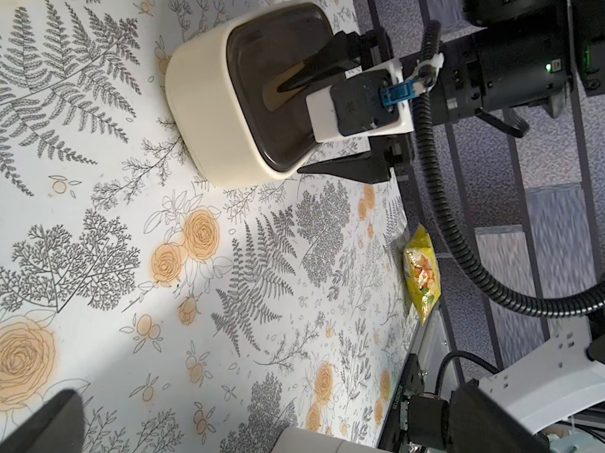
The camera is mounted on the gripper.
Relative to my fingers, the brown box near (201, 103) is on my left.
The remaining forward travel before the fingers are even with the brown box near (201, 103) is eight inches.
